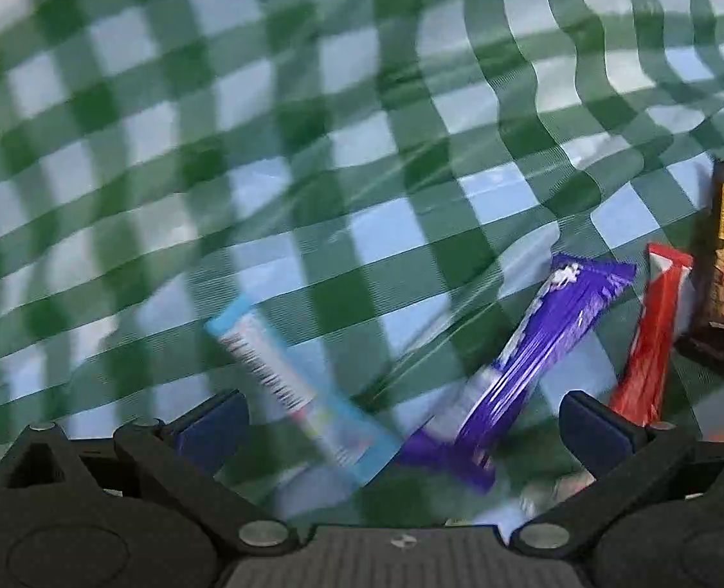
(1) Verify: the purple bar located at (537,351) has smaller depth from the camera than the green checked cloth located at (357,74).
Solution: Yes
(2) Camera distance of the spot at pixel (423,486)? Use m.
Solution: 0.174m
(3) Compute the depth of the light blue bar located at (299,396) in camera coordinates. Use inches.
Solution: 7.6in
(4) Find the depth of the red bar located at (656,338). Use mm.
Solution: 174mm
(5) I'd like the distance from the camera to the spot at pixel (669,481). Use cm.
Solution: 7.1cm
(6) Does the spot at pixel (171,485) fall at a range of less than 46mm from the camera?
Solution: No
